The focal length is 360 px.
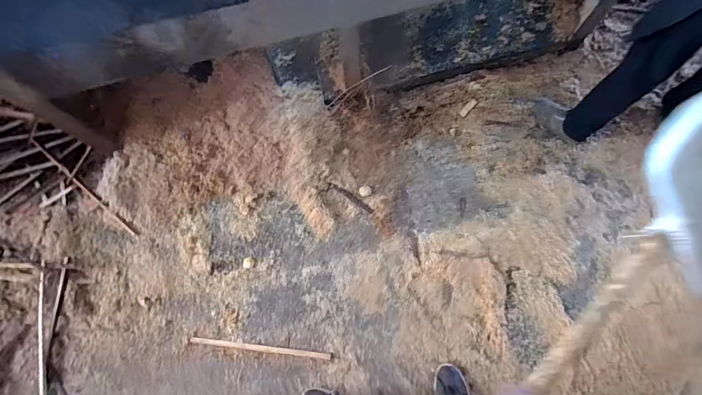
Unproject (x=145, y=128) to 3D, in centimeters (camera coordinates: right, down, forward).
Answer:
(-72.0, -24.1, 124.7)

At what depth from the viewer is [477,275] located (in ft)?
4.158

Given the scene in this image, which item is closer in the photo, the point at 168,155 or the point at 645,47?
the point at 645,47

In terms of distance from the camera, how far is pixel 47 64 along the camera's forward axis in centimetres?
85.0

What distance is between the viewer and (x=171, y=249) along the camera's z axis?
132.1 cm

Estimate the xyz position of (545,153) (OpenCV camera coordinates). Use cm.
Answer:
(75.1, -16.9, 137.7)

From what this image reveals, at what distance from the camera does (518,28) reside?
1345mm

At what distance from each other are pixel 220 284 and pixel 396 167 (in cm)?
78.5

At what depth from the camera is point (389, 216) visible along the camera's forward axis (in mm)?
1347

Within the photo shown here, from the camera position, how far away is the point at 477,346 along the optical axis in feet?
3.987

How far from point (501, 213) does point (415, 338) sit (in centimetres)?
56.0

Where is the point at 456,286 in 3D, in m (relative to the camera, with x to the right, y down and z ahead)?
(0.375, 0.319, 1.268)

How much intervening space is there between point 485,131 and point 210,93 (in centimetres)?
105.4

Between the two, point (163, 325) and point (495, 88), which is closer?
point (163, 325)

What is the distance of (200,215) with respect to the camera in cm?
135.1

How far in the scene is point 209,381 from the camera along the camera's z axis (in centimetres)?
120.4

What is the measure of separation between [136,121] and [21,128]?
64.2 cm

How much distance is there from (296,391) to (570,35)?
64.58 inches

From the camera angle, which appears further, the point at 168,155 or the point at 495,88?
the point at 495,88

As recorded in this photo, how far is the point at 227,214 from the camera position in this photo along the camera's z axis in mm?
1342

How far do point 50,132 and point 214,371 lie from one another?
1.085 metres
